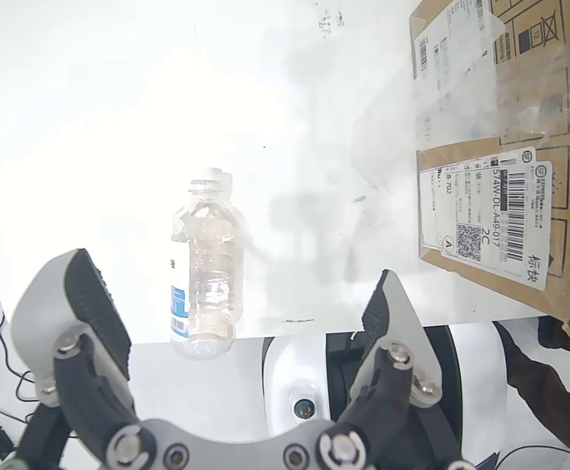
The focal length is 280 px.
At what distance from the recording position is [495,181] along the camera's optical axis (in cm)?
21.2

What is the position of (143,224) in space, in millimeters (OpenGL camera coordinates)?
(-152, 13, -289)

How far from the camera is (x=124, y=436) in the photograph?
5.2cm

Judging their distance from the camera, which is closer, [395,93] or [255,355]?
[395,93]

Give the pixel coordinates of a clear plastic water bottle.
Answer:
(204,263)

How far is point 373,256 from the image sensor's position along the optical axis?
0.317 meters

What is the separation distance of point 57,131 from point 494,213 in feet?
1.315

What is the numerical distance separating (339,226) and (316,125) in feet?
0.340

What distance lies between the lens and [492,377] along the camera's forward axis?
2.223ft

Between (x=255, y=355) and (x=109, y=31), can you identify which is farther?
(x=255, y=355)

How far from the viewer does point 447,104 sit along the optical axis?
0.265m

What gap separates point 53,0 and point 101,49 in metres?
0.076

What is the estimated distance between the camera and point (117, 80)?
271 mm

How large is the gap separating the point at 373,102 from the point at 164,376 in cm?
106.7

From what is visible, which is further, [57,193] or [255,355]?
[255,355]

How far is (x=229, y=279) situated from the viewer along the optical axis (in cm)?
28.0

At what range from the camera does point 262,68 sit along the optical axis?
0.284 m

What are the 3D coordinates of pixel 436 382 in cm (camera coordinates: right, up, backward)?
(4.6, -4.5, -8.9)
